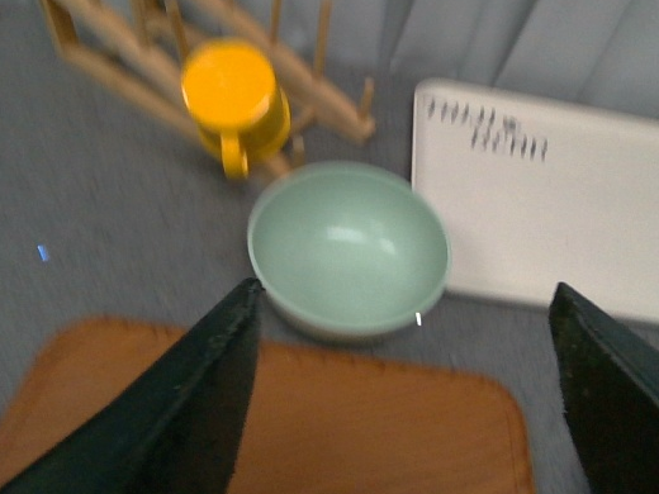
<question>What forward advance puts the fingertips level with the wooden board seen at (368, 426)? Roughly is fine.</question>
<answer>116 mm</answer>
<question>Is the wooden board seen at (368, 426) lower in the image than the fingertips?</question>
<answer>yes</answer>
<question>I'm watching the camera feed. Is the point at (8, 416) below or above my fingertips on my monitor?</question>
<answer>below</answer>
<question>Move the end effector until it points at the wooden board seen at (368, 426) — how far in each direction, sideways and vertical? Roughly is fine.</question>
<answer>2 mm left / 197 mm down</answer>
